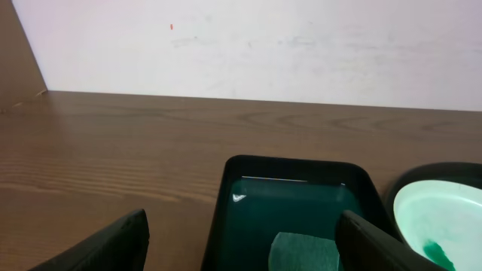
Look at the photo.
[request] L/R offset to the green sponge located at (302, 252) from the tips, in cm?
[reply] Right by 5.6 cm
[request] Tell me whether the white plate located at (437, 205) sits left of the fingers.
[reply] No
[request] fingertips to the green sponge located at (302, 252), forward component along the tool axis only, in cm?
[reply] 8.4 cm
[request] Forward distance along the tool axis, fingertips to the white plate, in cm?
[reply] 16.9 cm
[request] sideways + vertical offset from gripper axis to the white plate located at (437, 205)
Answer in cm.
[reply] Right by 25.0 cm, then down by 14.5 cm
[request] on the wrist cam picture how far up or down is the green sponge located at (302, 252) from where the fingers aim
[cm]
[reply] Down by 12.4 cm
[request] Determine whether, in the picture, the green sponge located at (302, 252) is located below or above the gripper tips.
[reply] Below
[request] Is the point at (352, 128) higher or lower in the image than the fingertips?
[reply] Higher
